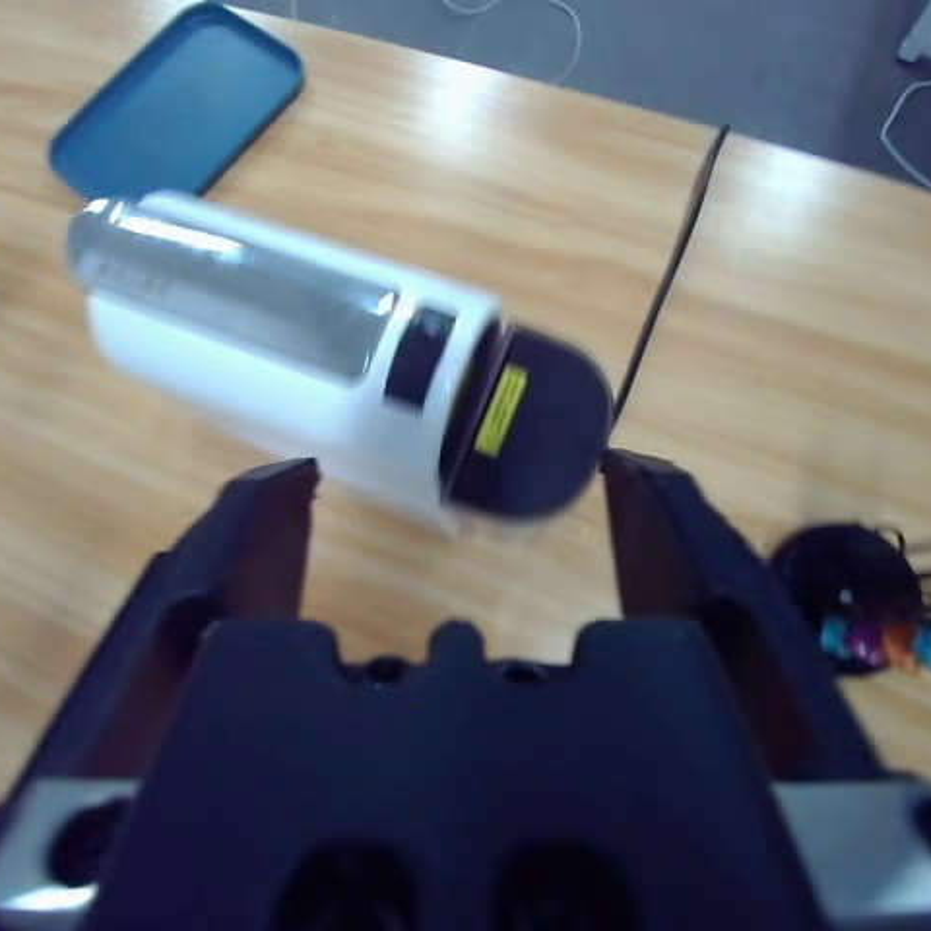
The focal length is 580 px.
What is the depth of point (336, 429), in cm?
27.4
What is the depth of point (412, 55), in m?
0.555
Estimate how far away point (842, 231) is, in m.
0.481
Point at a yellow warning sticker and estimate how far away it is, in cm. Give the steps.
Pixel: (493, 427)
Edges: (484, 452), (518, 367)
Span in pixels = sqrt((518 - 484)**2 + (452 - 367)**2) = 92 px
Physical span ~ 4.9 cm
Distance from the camera = focal length * physical span / span in pixels = 580 * 4.9 / 92 = 30.9 cm
